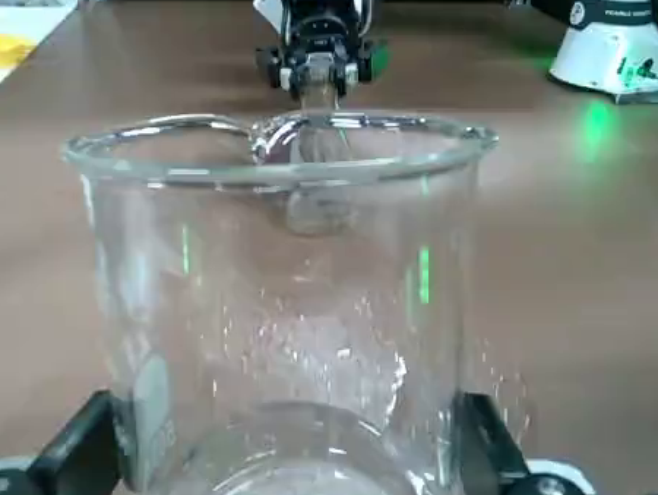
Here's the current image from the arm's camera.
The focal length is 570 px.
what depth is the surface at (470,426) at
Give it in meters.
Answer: 0.127 m
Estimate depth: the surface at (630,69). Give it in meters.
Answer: 0.921 m
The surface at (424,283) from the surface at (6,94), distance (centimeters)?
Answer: 85.9 cm
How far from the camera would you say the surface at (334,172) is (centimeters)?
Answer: 17.7 cm
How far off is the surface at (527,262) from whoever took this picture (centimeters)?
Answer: 54.5 cm
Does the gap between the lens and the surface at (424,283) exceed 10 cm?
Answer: yep
